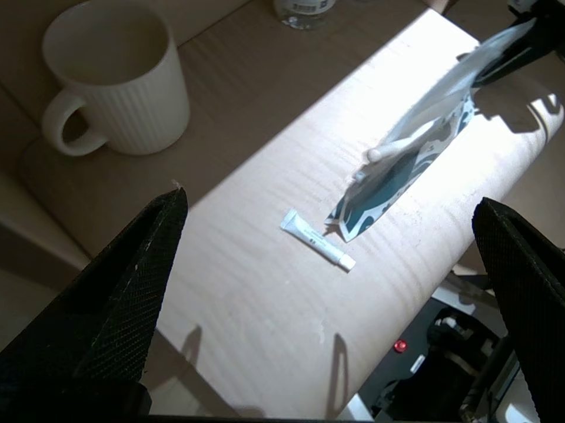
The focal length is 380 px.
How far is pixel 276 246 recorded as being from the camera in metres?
0.332

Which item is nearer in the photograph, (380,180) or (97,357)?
(97,357)

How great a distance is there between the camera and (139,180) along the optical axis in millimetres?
348

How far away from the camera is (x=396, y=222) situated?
13.73 inches

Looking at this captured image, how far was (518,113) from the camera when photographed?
16.11 inches

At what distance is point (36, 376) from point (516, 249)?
0.348 feet

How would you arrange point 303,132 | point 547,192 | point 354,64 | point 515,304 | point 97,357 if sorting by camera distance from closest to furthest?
1. point 97,357
2. point 515,304
3. point 303,132
4. point 354,64
5. point 547,192

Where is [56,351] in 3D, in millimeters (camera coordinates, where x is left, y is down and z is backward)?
(40, 25, -69)

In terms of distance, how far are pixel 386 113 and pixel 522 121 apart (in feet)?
0.500

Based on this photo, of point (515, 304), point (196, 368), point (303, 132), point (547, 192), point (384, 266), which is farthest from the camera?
point (547, 192)

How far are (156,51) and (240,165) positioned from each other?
11.6 cm

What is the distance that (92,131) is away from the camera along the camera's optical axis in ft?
1.065

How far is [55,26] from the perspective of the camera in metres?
0.287

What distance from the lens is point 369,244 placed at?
1.111 ft

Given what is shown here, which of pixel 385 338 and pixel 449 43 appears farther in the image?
pixel 449 43

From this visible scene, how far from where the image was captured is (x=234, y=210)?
13.49 inches

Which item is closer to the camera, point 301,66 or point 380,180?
point 380,180

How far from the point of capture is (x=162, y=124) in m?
0.330

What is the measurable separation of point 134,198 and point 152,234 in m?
0.262

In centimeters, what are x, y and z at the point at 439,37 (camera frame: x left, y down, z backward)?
(-18.6, -20.5, -44.5)

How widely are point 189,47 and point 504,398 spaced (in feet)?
1.658

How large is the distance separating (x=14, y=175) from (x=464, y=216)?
0.406 meters

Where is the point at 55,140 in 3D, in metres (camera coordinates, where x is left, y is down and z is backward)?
(0.167, -0.052, -0.292)
